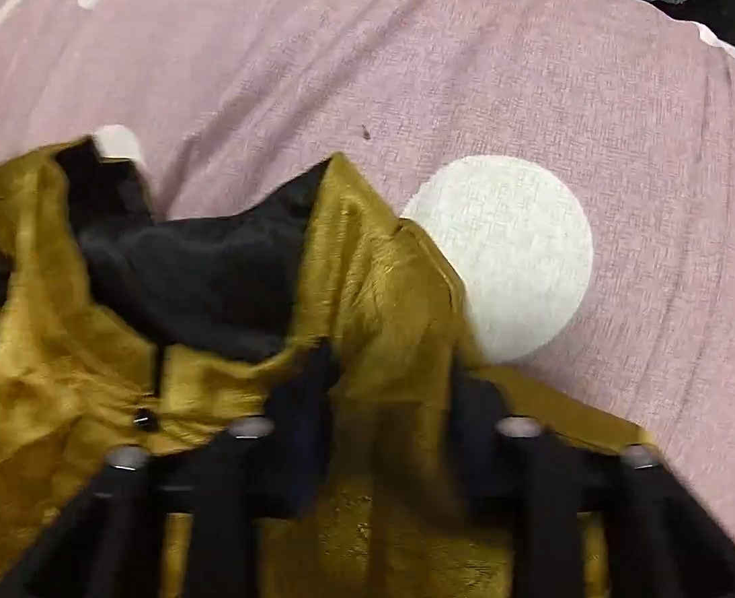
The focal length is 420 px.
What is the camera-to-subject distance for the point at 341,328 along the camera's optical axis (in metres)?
0.120

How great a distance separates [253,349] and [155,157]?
0.368ft

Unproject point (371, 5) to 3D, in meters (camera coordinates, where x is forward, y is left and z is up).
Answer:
(0.152, -0.001, 0.130)

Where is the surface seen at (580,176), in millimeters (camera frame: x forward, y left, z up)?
(126, -75, 41)

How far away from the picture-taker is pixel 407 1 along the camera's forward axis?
14.8cm

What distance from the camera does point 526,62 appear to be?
0.440 ft

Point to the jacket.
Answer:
[46,345]

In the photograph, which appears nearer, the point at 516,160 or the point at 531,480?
the point at 531,480

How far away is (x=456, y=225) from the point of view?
0.446ft

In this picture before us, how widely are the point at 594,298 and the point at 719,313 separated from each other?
0.052 meters

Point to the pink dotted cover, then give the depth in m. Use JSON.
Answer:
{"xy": [585, 75], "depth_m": 0.128}

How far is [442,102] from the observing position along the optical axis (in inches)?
5.55

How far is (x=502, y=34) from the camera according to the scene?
137mm

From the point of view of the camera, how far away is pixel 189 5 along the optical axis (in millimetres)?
176

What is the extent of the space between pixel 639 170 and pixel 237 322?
14.9cm

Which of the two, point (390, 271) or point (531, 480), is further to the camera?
point (390, 271)

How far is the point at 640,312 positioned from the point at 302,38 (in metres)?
0.176

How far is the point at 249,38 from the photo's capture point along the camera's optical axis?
164 millimetres

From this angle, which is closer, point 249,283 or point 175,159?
point 249,283
